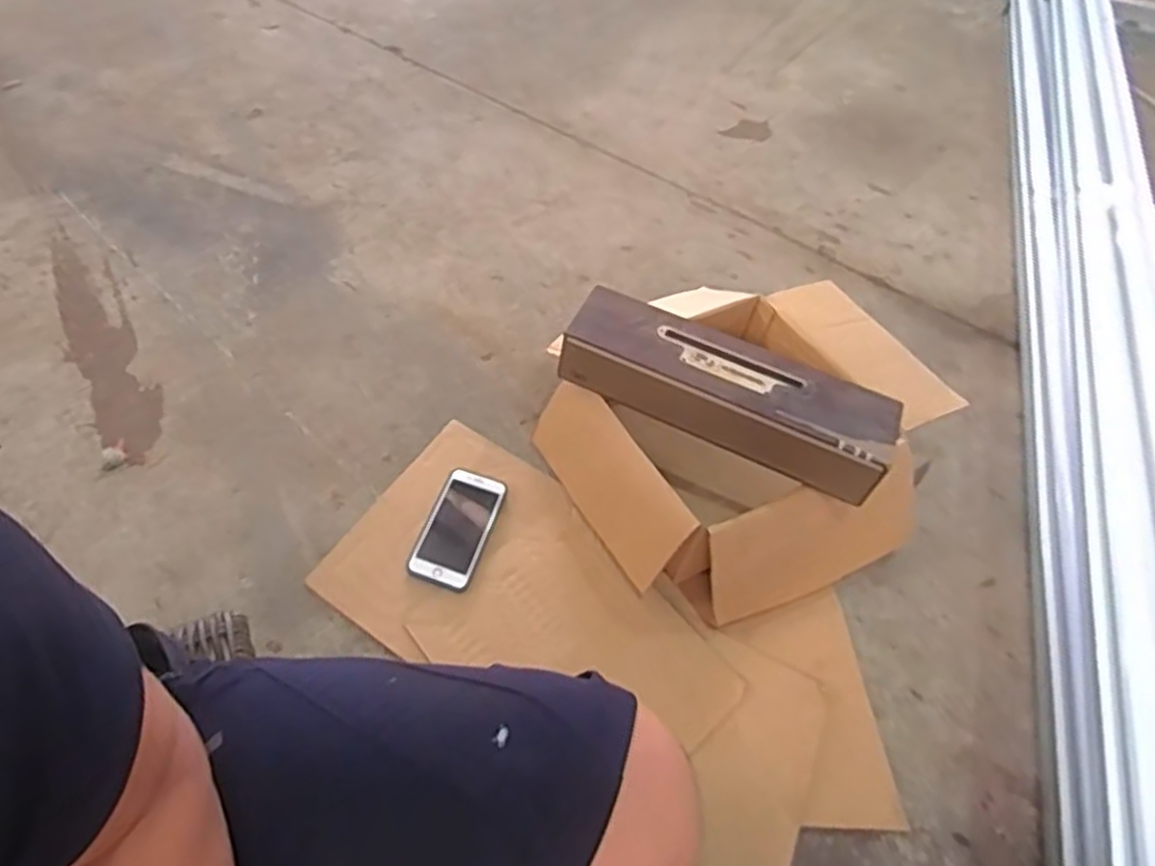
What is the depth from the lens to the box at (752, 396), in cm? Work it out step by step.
Edge pixels: (565, 330), (892, 459)
Real span across the view ≈ 41.1 cm
Apparent span = √((892 - 565)² + (459 - 330)²) = 352 px
Focal length ≈ 720 px
Distance = focal length · real span / apparent span = 720 · 41.1 / 352 = 84.1 cm
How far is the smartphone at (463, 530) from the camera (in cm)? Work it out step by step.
Edge pixels: (480, 474), (433, 584)
Real span across the view ≈ 14.7 cm
Apparent span = √((480 - 433)² + (584 - 474)²) = 120 px
Distance = focal length · real span / apparent span = 720 · 14.7 / 120 = 88.2 cm
